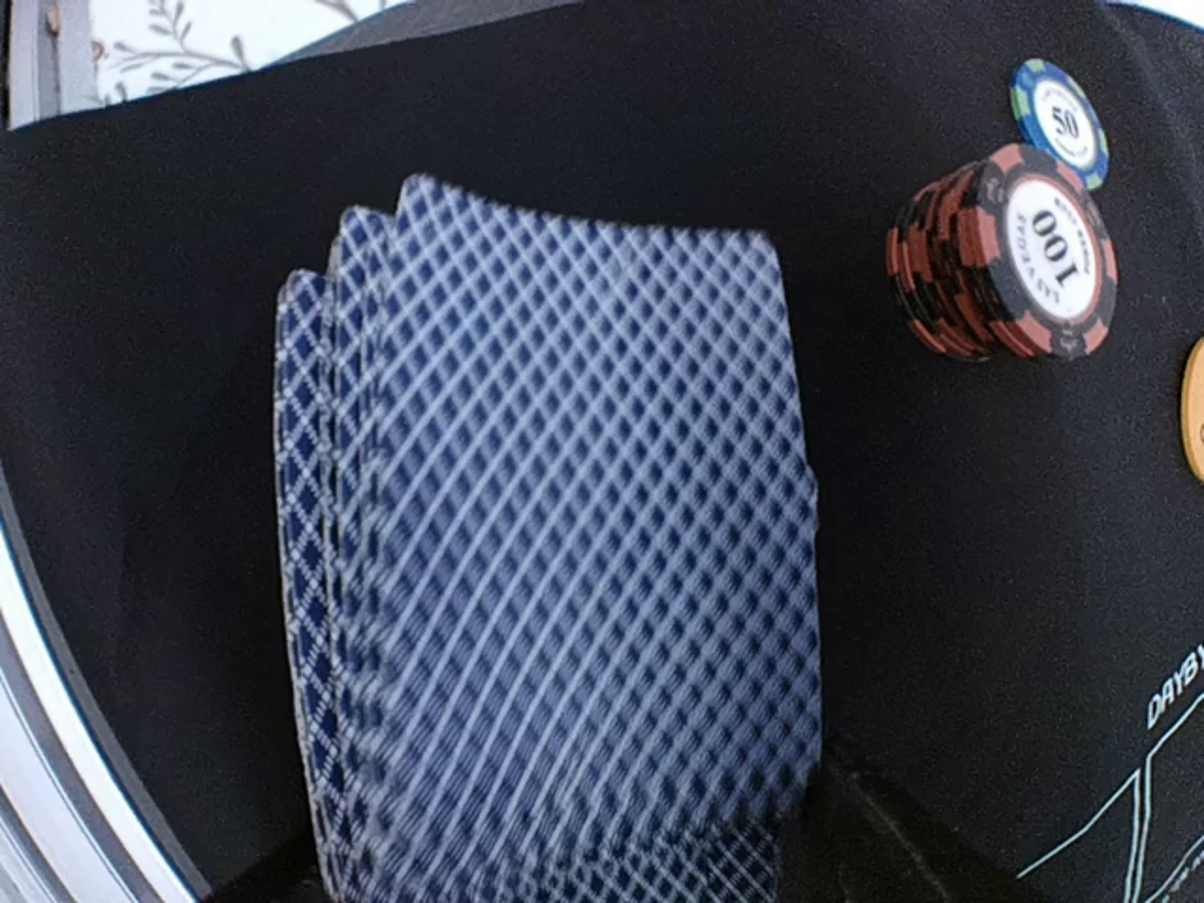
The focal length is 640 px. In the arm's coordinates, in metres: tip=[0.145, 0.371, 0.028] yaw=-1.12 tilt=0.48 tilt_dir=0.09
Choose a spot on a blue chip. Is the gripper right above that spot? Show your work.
Blue chip: at (1056, 113)
Where the gripper would land: (614, 775)
Gap right in the image ~ 0.130 m
Gap up in the image ~ 0.140 m
Image right, in the arm's axes = (cos(yaw), sin(yaw)) = (cos(-1.12), sin(-1.12)) = (0.436, -0.900)
Image up, in the arm's axes = (-sin(yaw), cos(yaw)) = (0.900, 0.436)
Move = gap right * image right + gap up * image up = 0.130 * (0.436, -0.900) + 0.140 * (0.900, 0.436) = (0.183, -0.056) m
New position = tip + move = (0.145, 0.371) + (0.183, -0.056) = (0.328, 0.315) m
Length of the move = sqrt(0.183**2 + (-0.056)**2) = 0.191 m
Lined up (within 0.02 m)? 0.191 >= 0.02, so no
